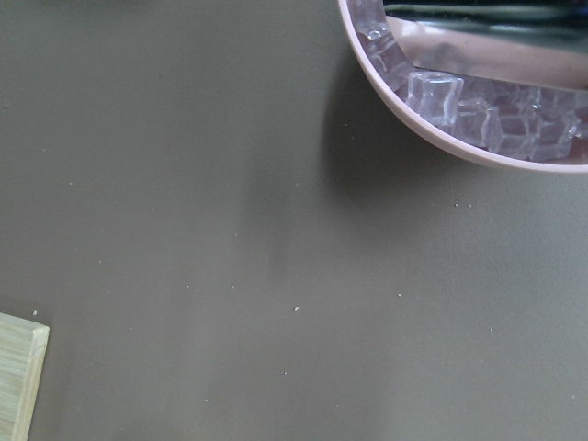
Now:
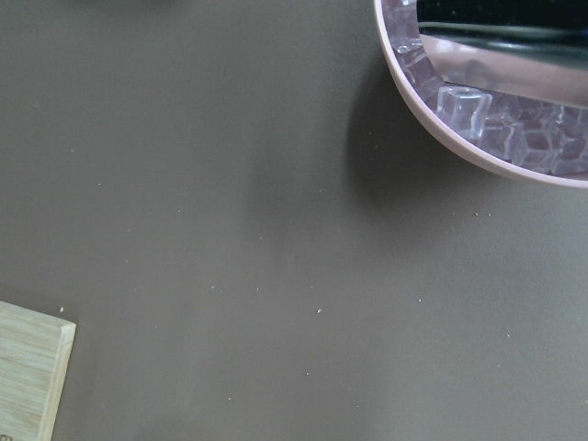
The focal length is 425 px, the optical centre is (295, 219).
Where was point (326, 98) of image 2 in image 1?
[301, 90]
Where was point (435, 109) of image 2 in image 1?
[406, 97]
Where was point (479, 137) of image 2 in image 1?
[452, 124]
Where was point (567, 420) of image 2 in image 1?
[554, 416]
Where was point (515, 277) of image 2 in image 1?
[498, 269]
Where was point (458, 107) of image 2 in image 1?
[429, 93]
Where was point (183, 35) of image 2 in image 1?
[154, 28]
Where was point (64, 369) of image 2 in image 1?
[38, 374]
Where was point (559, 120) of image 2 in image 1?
[536, 104]
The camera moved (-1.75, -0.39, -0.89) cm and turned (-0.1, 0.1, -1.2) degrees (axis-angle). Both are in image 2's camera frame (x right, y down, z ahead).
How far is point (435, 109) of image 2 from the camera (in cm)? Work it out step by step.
Same point in image 1: (406, 97)
Lens distortion: small
With the camera's turn undone = (406, 97) rotated by (0.1, -0.1, 1.2) degrees = (408, 99)
Shift in x = 408 - 435 = -27 px
Pixels from centre = 408 - 295 = 113 px
Depth = (focal length · move right - pixels from centre · move ahead) / shift = (425 · (-1.75) - 113 · (-0.89)) / (-27) = (-743.75 - (-100.57)) / (-27) = -643.18 / (-27) = 23.8 cm
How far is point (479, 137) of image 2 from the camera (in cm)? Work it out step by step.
Same point in image 1: (452, 124)
Lens distortion: small
With the camera's turn undone = (452, 124) rotated by (0.1, -0.1, 1.2) degrees = (453, 127)
Shift in x = 453 - 479 = -26 px
Pixels from centre = 453 - 295 = 158 px
Depth = (focal length · move right - pixels from centre · move ahead) / shift = (425 · (-1.75) - 158 · (-0.89)) / (-26) = (-743.75 - (-140.62)) / (-26) = -603.13 / (-26) = 23.2 cm
